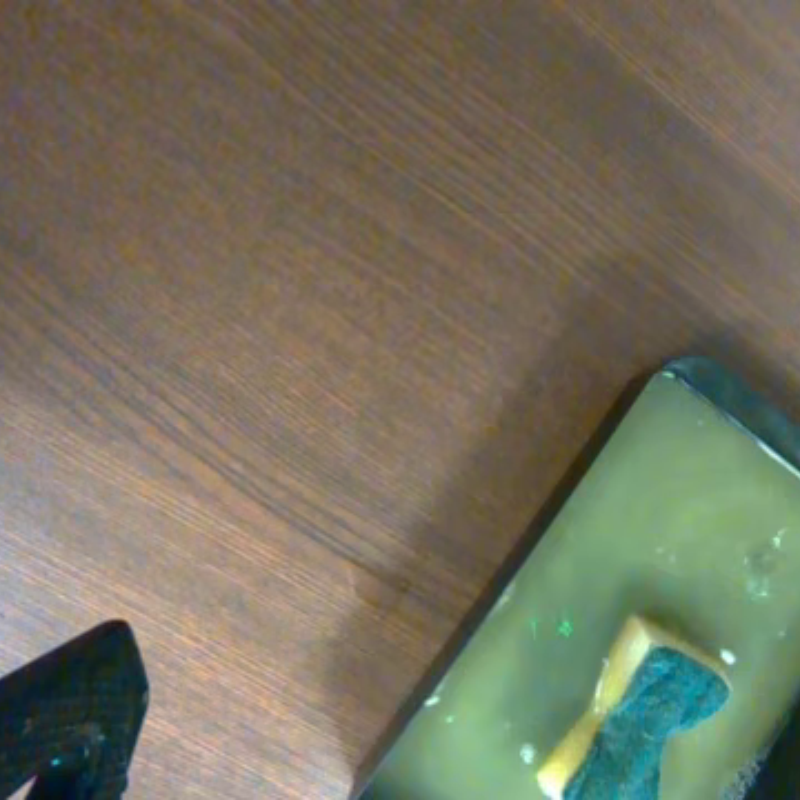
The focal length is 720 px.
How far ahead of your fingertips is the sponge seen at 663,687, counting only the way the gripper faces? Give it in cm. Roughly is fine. Estimated 17 cm.
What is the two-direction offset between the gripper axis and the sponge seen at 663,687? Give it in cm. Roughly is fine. Go 7 cm right and 19 cm down.
